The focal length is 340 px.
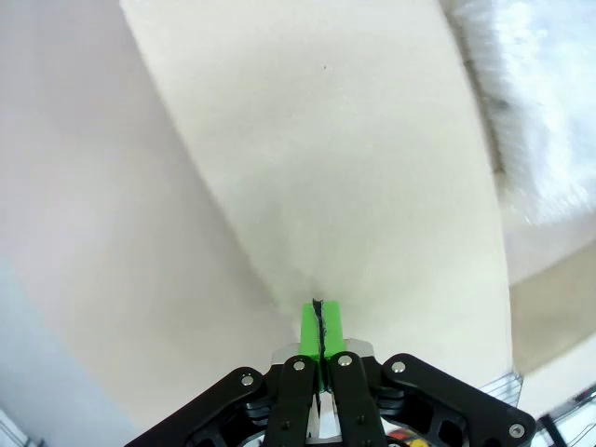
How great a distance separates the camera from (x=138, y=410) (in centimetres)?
39.6

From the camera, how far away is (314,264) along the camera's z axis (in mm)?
172

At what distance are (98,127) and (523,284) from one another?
43.1 centimetres

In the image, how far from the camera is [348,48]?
0.427ft

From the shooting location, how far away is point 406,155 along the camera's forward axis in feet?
0.495

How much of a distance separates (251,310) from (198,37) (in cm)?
24.8

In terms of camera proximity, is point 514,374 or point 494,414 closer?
point 494,414

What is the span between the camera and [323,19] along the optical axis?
0.124m

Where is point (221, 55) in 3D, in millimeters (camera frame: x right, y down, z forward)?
(-36, -80, 130)

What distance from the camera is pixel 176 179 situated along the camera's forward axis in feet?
0.873

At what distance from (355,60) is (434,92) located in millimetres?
40

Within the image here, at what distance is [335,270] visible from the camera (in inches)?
6.83

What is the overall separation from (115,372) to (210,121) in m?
0.376

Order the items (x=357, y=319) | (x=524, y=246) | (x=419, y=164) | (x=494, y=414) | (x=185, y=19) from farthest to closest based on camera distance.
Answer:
(x=524, y=246) → (x=357, y=319) → (x=419, y=164) → (x=185, y=19) → (x=494, y=414)

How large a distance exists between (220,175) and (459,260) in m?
0.135

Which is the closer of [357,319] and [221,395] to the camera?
[221,395]

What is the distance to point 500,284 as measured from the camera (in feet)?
0.605

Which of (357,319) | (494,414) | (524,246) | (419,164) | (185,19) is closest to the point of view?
(494,414)

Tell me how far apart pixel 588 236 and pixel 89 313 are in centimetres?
57.0

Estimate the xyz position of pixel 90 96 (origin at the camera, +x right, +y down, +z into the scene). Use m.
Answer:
(-0.184, -0.123, 0.235)

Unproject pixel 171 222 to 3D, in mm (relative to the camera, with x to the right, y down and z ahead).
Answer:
(-115, -14, 282)

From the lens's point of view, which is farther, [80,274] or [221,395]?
[80,274]

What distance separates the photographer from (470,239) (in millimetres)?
170
